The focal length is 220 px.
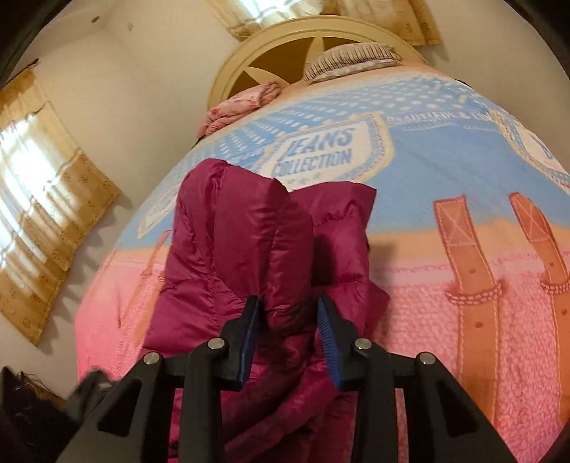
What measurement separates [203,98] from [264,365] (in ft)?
7.082

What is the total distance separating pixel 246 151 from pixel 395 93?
1.674ft

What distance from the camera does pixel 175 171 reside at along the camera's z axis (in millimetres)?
1008

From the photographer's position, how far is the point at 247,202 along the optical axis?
0.333ft

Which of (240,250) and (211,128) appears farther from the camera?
(211,128)

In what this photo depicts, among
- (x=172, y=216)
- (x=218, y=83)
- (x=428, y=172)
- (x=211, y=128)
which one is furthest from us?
(x=218, y=83)

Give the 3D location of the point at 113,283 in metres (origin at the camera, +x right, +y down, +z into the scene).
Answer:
(-0.552, 0.122, 0.523)

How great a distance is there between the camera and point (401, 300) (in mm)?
175

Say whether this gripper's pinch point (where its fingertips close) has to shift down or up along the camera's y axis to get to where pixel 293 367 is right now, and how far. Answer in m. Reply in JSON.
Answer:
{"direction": "down", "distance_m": 0.026}

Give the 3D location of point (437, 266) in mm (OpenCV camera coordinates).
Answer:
(145, 21, 176)

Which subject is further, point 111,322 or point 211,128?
point 211,128

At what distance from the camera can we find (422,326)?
151 millimetres

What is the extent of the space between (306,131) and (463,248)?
0.483 m

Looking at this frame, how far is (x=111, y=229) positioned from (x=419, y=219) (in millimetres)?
1986

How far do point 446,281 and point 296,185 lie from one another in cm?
28.1

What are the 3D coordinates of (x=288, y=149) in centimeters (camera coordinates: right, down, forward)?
(0.1, -23.0, 49.0)

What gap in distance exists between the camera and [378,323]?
17.2cm

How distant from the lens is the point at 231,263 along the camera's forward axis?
11.7 centimetres

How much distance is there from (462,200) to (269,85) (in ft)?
4.883

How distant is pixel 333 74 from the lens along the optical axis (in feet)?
3.116

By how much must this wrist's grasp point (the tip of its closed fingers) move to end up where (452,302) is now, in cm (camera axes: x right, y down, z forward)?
(14.3, 1.3, 1.8)

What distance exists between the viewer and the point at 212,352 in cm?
6.8

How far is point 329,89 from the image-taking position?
2.616 ft

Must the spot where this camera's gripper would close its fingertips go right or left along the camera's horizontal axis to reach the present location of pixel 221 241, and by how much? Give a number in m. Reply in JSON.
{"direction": "left", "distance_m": 0.038}

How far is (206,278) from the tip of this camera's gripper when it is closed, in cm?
6.1

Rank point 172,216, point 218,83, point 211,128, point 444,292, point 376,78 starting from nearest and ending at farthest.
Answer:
1. point 444,292
2. point 172,216
3. point 376,78
4. point 211,128
5. point 218,83

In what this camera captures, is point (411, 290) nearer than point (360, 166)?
Yes
